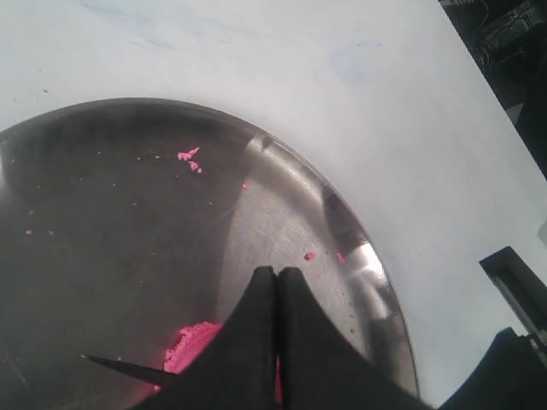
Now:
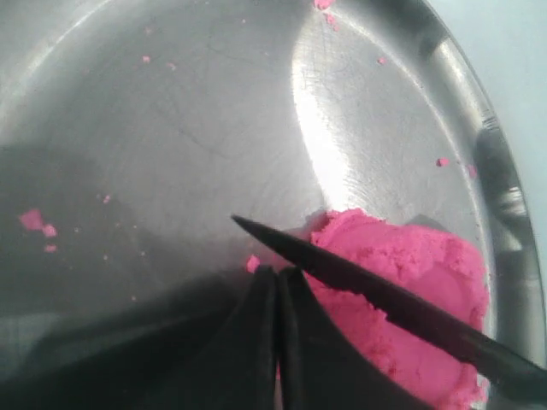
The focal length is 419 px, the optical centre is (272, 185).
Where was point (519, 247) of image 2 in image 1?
[388, 313]
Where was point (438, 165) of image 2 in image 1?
[307, 259]
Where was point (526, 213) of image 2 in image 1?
[392, 286]
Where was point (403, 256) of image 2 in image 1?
hidden
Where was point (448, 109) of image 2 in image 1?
[310, 212]
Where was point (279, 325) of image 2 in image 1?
on the gripper
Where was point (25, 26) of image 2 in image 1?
out of view
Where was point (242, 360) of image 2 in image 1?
on the gripper
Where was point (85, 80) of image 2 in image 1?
out of view
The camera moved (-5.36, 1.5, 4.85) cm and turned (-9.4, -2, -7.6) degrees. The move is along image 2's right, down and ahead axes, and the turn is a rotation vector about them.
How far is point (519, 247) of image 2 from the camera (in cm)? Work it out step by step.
Same point in image 1: (388, 313)
Lens distortion: small
Without the rotation = (388, 313) rotated by (9.4, 2, 7.6) degrees = (386, 256)
Disparity in x = 386 - 519 = -133 px
Pixels from centre = 386 - 272 = 114 px
Depth = (focal length * move right - pixels from centre * move ahead) / disparity = (419 * (-5.36) - 114 * 4.85) / (-133) = (-2245.84 - 552.9) / (-133) = -2798.74 / (-133) = 21.0 cm
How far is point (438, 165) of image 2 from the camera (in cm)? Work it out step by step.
Same point in image 1: (307, 259)
Lens distortion: small
Without the rotation = (307, 259) rotated by (9.4, 2, 7.6) degrees = (316, 195)
Disparity in x = 316 - 438 = -122 px
Pixels from centre = 316 - 272 = 44 px
Depth = (focal length * move right - pixels from centre * move ahead) / disparity = (419 * (-5.36) - 44 * 4.85) / (-122) = (-2245.84 - 213.4) / (-122) = -2459.24 / (-122) = 20.2 cm
